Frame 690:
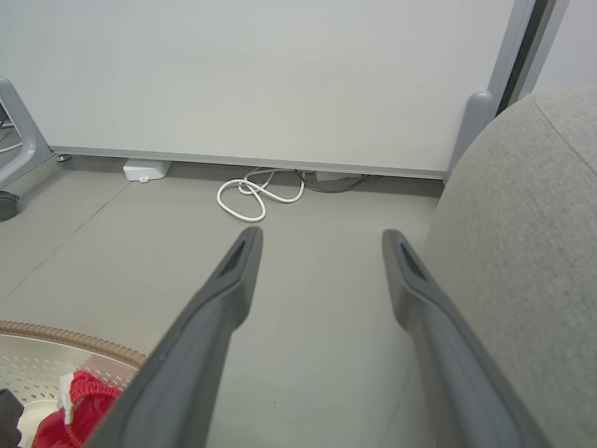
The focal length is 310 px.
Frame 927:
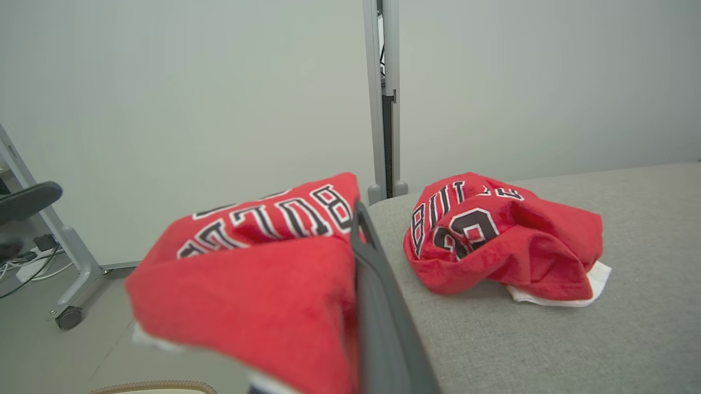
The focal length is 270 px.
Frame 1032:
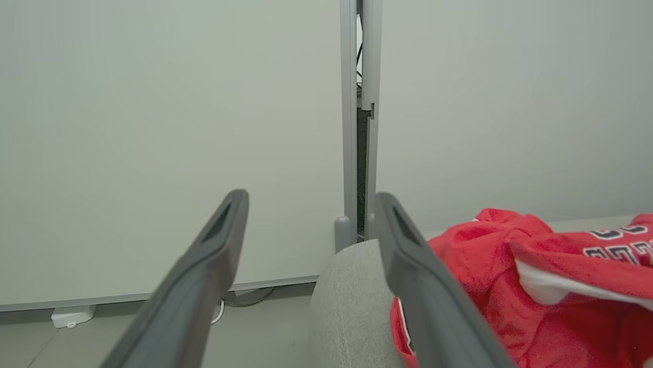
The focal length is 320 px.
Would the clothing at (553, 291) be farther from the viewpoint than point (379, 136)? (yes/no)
No.
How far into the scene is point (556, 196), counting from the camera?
Close to 81.1 centimeters.
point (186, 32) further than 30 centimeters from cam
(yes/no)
Yes.
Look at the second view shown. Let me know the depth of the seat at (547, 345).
22.3 centimeters from the camera.
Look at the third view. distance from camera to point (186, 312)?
Point (186, 312) sits about 6.6 centimeters away.
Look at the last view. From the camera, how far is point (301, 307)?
Point (301, 307) sits about 83.1 centimeters away.
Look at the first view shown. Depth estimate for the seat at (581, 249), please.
About 12.7 centimeters.
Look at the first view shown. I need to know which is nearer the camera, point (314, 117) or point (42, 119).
I'd say point (314, 117).
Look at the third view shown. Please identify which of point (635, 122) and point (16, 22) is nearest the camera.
That's point (16, 22).
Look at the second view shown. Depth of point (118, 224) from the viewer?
Roughly 80.4 centimeters from the viewpoint.
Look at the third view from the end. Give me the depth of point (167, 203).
Around 70.0 centimeters.
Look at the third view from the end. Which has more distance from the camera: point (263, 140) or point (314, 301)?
Point (263, 140) is the more distant one.
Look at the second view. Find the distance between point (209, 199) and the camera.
78.6 centimeters.
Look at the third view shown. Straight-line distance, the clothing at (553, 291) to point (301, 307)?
They're about 71.2 centimeters apart.
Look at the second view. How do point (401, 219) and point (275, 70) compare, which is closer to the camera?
The closer one is point (401, 219).
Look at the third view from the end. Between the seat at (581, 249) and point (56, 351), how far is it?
42.7 centimeters
